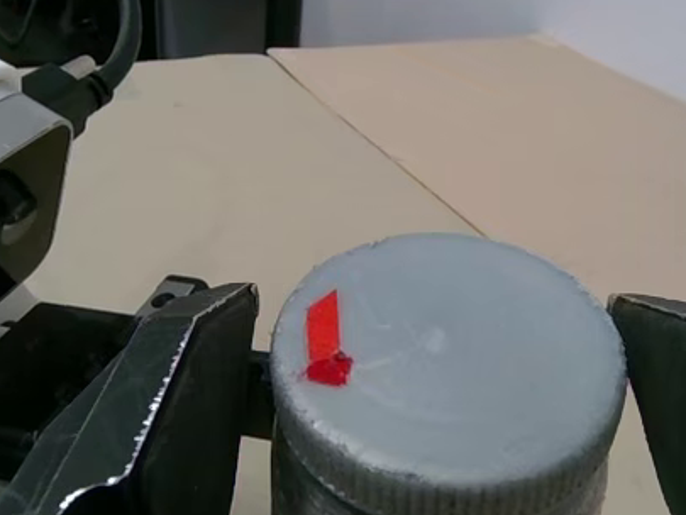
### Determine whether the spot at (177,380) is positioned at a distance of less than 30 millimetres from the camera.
No

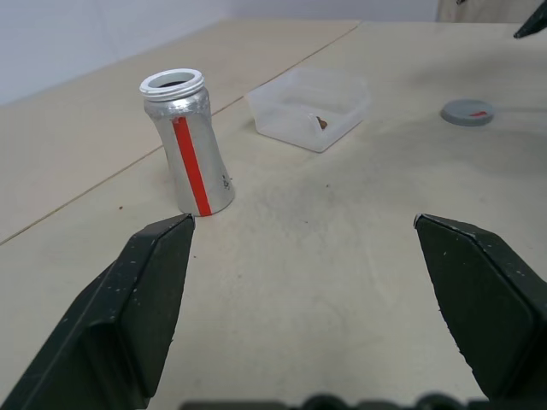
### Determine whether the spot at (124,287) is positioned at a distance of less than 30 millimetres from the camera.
No

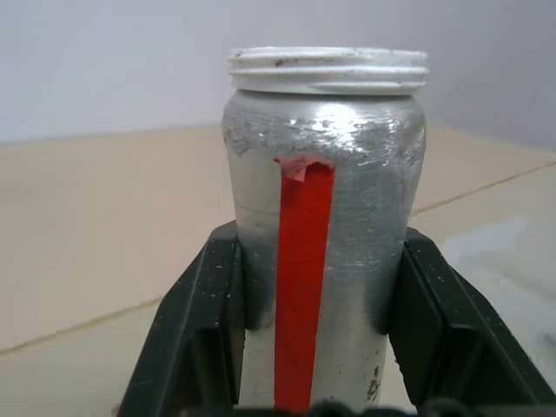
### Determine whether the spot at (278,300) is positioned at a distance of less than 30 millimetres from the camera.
No

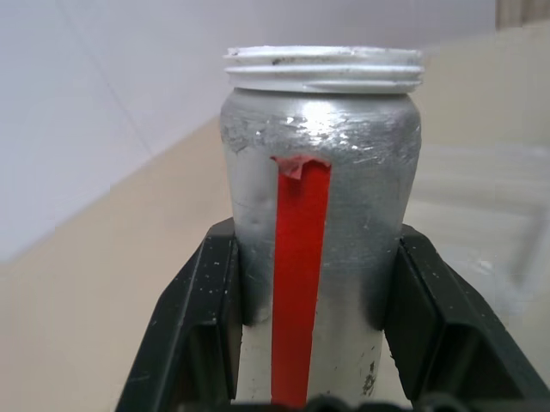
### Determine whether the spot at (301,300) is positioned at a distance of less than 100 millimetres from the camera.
Yes

